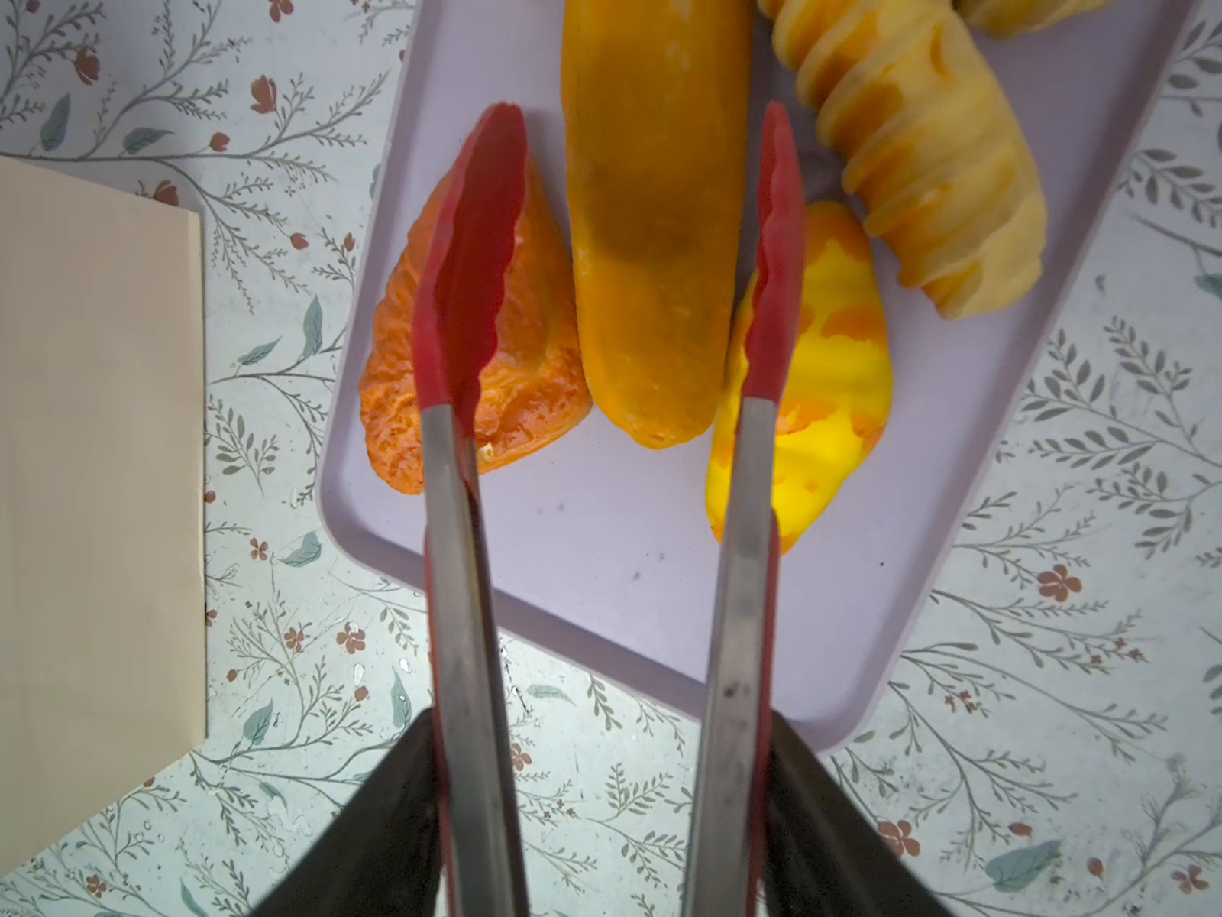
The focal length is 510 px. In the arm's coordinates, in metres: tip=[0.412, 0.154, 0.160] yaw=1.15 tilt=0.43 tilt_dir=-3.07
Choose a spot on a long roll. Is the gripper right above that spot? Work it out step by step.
Long roll: pixel (650, 237)
Spot straight below the gripper: (661, 535)
Gap right in the image ≈ 0.001 m
Gap up in the image ≈ 0.107 m
Image right, in the arm's axes = (cos(yaw), sin(yaw)) = (cos(1.15), sin(1.15)) = (0.408, 0.913)
Image up, in the arm's axes = (-sin(yaw), cos(yaw)) = (-0.913, 0.408)
Move = gap right × image right + gap up × image up = 0.001 × (0.408, 0.913) + 0.107 × (-0.913, 0.408) = (-0.097, 0.045) m
Target = tip + move = (0.412, 0.154) + (-0.097, 0.045) = (0.315, 0.199) m
Length of the move = √((-0.097)² + 0.045²) = 0.107 m
Lined up (within 0.02 m)? 0.107 ≥ 0.02, so no
